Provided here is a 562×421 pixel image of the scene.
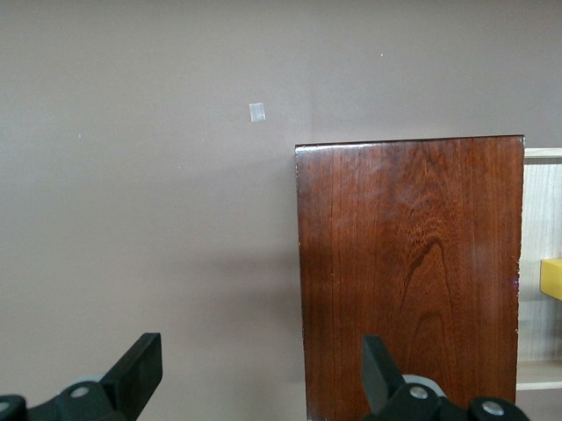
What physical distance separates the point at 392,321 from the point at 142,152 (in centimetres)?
48.3

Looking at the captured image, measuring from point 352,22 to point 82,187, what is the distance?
548 millimetres

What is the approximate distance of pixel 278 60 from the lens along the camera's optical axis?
571 mm

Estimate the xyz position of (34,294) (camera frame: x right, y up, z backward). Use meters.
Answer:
(-0.463, -0.149, -0.627)

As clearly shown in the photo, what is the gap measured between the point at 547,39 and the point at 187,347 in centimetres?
82.2

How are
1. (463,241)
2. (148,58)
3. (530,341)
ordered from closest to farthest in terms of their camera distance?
(463,241)
(530,341)
(148,58)

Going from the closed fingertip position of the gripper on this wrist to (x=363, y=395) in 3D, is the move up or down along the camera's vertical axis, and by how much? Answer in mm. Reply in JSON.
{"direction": "down", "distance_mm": 159}

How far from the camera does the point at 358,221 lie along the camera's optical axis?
389 mm

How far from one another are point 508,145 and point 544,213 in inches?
7.14

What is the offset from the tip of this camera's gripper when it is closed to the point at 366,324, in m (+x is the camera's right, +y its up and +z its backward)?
(0.109, -0.068, -0.239)

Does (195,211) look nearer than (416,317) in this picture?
No

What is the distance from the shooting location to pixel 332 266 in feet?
1.297

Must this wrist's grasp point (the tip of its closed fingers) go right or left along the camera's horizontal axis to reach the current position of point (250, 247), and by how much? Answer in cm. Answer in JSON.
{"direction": "left", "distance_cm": 4.9}

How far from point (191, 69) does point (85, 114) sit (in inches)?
7.97

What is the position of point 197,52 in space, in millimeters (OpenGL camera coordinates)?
(-146, 274, -572)

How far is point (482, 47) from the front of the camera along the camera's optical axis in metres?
0.563

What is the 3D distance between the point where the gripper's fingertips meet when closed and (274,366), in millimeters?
520

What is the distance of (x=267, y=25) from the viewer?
56.5 centimetres

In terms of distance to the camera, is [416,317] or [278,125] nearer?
[416,317]

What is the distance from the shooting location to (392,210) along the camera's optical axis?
387 millimetres

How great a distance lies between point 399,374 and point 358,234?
28.1 centimetres

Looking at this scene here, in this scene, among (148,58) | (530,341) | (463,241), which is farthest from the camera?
(148,58)

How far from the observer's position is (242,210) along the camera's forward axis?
602 mm

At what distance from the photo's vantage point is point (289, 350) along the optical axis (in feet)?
2.065

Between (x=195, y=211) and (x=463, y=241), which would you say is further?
(x=195, y=211)

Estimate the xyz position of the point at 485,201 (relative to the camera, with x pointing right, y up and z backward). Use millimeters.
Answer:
(229, 15, -383)

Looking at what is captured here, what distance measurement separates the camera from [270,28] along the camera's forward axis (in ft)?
1.854
